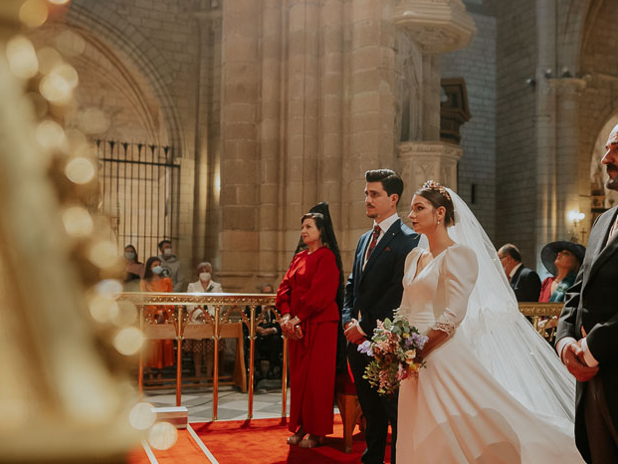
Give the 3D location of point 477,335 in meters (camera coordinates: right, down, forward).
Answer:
(0.94, 0.57, 3.59)

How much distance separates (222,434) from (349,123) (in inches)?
151

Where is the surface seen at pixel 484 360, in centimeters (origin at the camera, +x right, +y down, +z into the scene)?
(95, 70, 350)

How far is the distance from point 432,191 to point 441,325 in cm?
69

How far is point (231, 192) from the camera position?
8.18 metres

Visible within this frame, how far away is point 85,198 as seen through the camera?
526mm

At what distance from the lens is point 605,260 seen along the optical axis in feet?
8.11

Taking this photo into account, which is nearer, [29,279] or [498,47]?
[29,279]

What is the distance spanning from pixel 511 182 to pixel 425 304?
58.5 feet

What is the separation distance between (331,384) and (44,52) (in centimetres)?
467

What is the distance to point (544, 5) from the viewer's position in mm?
18769

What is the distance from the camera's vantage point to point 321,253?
5043 millimetres

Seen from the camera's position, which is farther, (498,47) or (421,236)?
(498,47)

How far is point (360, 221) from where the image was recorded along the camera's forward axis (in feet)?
24.6

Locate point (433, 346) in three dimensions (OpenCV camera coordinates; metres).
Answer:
(0.61, 0.56, 3.18)

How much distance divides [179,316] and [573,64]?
53.1 feet

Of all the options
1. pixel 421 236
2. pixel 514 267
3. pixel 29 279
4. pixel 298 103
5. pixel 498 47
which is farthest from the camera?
pixel 498 47

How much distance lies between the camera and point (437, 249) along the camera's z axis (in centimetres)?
338

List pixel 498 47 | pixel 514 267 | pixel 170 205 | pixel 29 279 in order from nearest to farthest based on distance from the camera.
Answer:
pixel 29 279 < pixel 514 267 < pixel 170 205 < pixel 498 47

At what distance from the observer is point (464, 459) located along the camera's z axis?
301 cm

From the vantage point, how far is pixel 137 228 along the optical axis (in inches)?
695

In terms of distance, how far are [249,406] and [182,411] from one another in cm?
73

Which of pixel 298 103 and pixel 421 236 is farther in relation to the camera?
pixel 298 103
